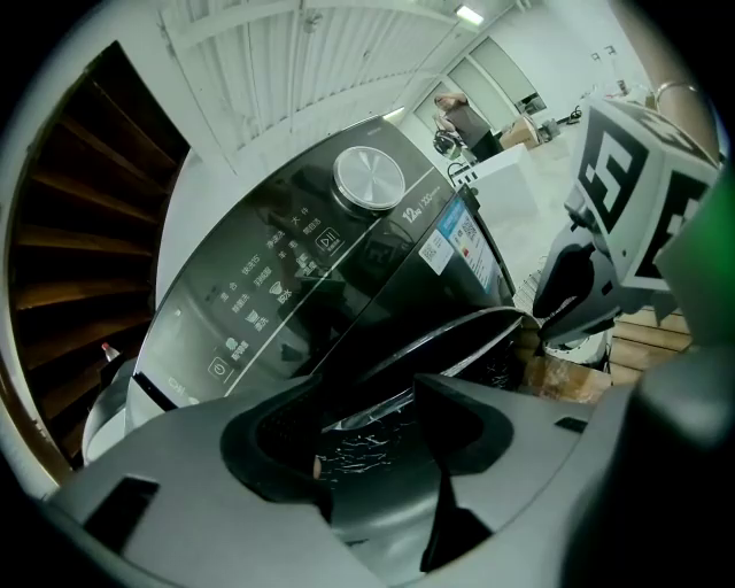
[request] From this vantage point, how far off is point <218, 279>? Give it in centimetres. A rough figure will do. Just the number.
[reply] 11
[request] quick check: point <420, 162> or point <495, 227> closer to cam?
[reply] point <420, 162>
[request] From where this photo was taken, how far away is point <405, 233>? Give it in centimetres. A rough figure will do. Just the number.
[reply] 17
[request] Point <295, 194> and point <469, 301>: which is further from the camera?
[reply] point <469, 301>
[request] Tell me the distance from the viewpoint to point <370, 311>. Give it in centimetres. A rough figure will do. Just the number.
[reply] 15
